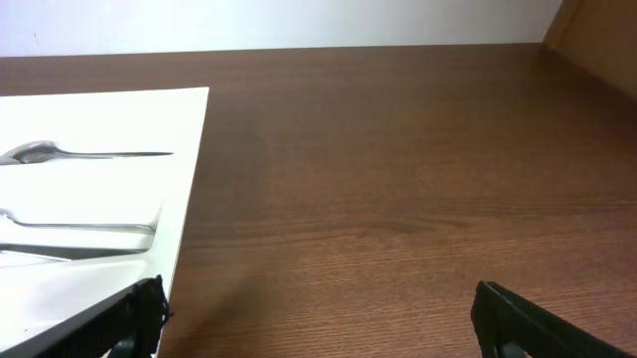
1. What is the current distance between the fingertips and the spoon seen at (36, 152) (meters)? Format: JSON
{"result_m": 0.394}
